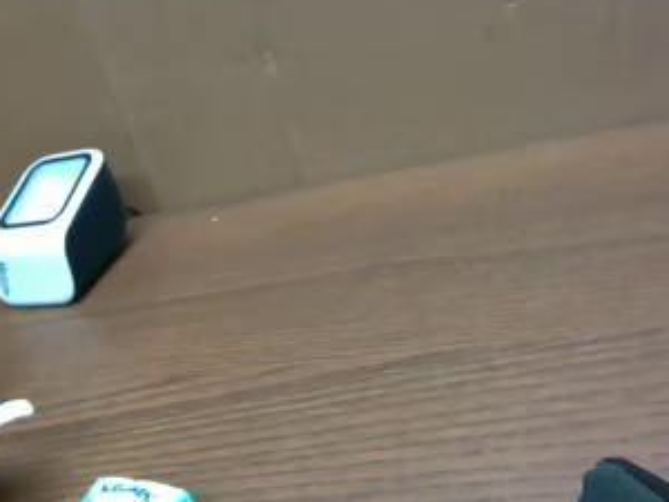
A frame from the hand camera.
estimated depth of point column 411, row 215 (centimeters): 56
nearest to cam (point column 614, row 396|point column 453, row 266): point column 614, row 396
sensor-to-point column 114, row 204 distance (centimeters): 62
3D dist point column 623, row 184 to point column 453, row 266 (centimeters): 14
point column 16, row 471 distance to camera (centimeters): 40
